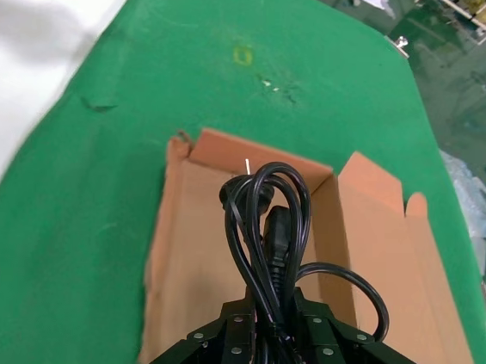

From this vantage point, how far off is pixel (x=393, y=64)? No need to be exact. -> Roughly 77 cm.
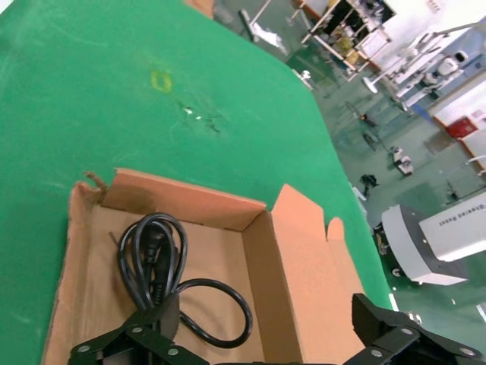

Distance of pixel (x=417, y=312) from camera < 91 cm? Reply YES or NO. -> NO.
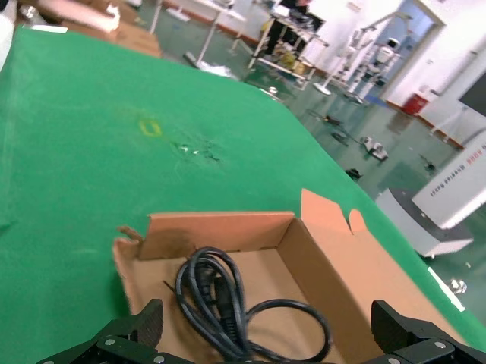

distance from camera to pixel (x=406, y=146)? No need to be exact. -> Depth: 482 cm.
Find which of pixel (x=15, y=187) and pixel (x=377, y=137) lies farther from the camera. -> It would be pixel (x=377, y=137).
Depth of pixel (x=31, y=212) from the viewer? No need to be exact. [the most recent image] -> I'd estimate 26 cm.
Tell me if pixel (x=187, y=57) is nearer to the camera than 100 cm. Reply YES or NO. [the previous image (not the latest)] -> YES.
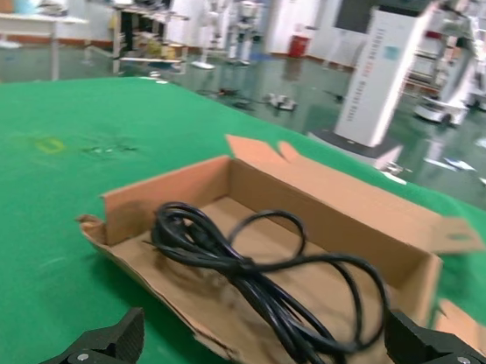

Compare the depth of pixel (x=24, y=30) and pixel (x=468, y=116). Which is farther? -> Pixel (x=468, y=116) is deeper.
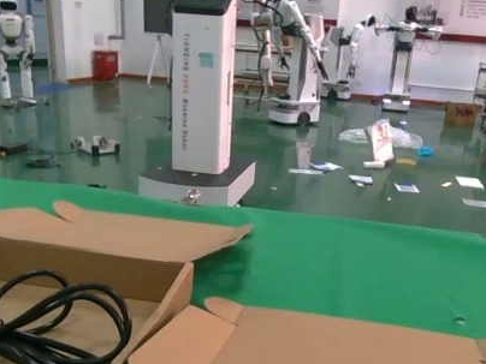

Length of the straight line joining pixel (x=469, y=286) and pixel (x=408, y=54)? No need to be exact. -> roughly 636 cm
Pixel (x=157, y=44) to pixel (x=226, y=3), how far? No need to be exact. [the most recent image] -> Around 501 cm, point to point.
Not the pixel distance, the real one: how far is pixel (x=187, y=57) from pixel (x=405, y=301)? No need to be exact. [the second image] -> I get 222 cm.
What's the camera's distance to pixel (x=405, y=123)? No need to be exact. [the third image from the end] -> Depth: 624 cm.
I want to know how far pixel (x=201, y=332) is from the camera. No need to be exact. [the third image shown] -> 22 cm, roughly.
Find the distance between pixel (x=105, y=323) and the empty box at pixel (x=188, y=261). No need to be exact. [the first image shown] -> It's about 9 cm.
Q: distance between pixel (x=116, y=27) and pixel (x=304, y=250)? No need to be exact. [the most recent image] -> They're about 748 cm apart.
